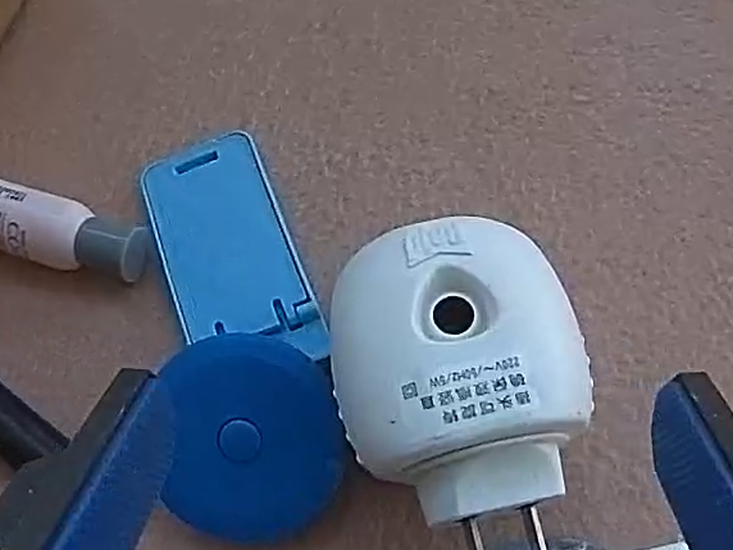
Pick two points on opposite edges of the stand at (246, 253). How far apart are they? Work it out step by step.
True span ≈ 3.7 cm
Edges: (165, 285), (292, 236)
Span in the image = √((292 − 165)² + (285 − 236)²) = 136 px
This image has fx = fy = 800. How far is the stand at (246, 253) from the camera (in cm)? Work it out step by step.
Distance from the camera = focal length × true span ÷ span in the image = 800 × 3.7 ÷ 136 = 21.8 cm
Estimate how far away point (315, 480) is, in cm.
16.9
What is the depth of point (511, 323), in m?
0.15
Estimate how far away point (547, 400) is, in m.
0.14
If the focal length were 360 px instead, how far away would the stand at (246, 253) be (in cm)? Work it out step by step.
Distance from the camera = focal length × true span ÷ span in the image = 360 × 3.7 ÷ 136 = 9.8 cm
